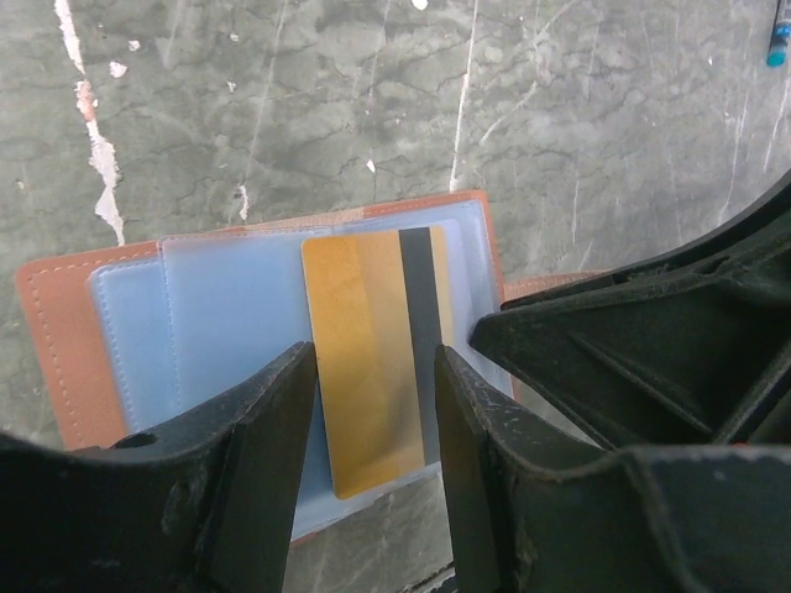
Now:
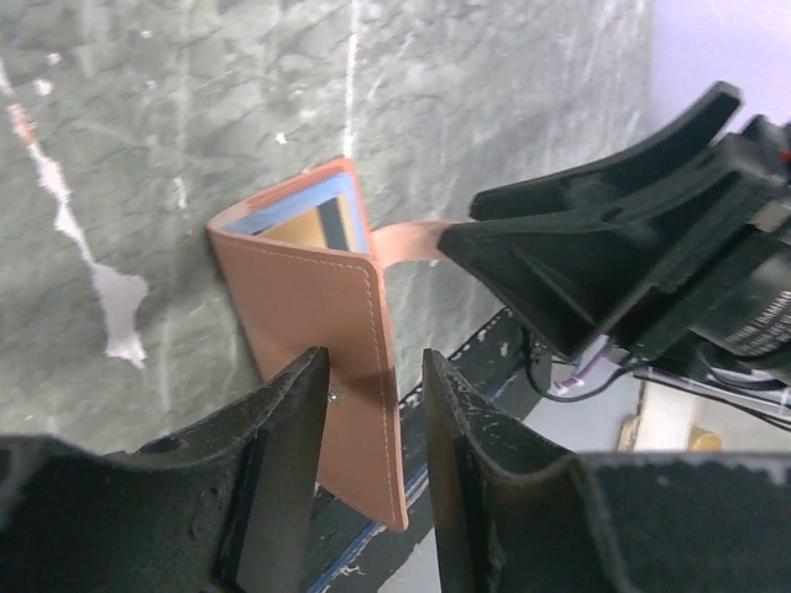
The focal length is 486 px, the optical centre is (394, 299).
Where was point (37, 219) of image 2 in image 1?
[77, 198]
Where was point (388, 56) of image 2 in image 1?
[507, 102]
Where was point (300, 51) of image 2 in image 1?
[403, 80]
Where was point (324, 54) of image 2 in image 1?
[431, 88]
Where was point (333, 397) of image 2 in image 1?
moved
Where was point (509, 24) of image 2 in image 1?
[660, 92]
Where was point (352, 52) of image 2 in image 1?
[465, 91]
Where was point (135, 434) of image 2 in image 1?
hidden
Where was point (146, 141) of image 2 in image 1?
[214, 140]
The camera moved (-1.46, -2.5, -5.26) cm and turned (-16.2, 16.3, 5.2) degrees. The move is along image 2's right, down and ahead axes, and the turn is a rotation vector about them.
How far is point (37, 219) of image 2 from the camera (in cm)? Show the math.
Match in image 1: (77, 198)
Lens distortion: small
Without the rotation = (77, 198) rotated by (16.2, -16.3, -5.2) degrees = (-257, 33)
Parallax in x = -257 - 37 = -294 px
Pixels from centre = -257 - 394 = -651 px
Depth = (focal length * move right - pixels from centre * move ahead) / parallax = (486 * (-1.46) - (-651) * (-5.26)) / (-294) = (-709.56 - 3424.26) / (-294) = -4133.82 / (-294) = 14.1 cm
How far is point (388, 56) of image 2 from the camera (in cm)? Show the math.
Match in image 1: (507, 102)
Lens distortion: small
Without the rotation = (507, 102) rotated by (16.2, -16.3, -5.2) degrees = (345, -83)
Parallax in y = -83 - 56 = -139 px
Pixels from centre = -83 - 299 = -382 px
Depth = (focal length * move down - pixels from centre * move ahead) / parallax = (486 * (-2.5) - (-382) * (-5.26)) / (-139) = (-1215 - 2009.32) / (-139) = -3224.32 / (-139) = 23.2 cm
